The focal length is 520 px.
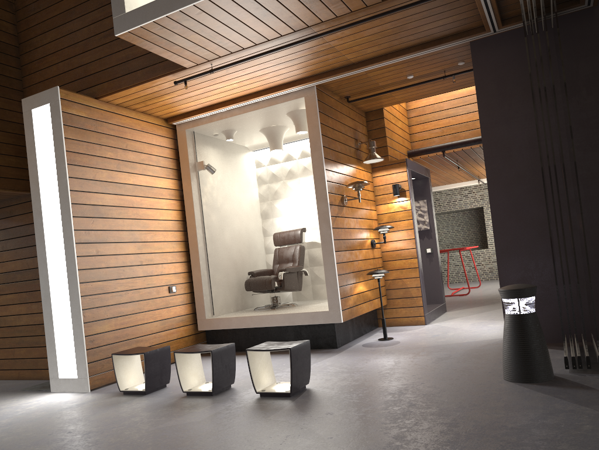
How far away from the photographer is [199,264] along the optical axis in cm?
666

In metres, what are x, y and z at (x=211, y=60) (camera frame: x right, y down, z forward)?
(-0.85, -1.83, 4.98)

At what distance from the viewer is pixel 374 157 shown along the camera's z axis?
6733 millimetres

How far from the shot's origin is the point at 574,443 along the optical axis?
2552 millimetres

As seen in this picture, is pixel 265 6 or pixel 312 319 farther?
pixel 312 319

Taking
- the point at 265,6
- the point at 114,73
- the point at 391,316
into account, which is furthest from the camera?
the point at 391,316

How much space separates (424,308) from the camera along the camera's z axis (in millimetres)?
7117

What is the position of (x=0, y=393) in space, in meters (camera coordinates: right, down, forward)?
(-3.26, 1.55, 5.64)

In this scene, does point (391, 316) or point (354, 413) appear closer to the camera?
point (354, 413)

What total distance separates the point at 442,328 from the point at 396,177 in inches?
84.5

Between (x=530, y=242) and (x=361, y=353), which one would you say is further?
(x=361, y=353)

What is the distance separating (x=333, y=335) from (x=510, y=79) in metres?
3.30

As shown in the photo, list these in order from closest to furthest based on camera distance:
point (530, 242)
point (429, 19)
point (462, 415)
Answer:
point (462, 415) → point (429, 19) → point (530, 242)

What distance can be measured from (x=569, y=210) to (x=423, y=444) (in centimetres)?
218

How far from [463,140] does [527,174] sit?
2.99m

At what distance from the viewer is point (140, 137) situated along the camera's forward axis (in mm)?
6192

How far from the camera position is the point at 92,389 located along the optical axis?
207 inches

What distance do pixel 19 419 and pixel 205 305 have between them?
8.71 feet

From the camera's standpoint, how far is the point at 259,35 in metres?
4.56

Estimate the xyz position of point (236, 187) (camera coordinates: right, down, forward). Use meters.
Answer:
(-0.93, -0.93, 7.61)

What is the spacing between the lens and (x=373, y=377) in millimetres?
4405

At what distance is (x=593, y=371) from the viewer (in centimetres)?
382

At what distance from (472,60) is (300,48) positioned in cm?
176
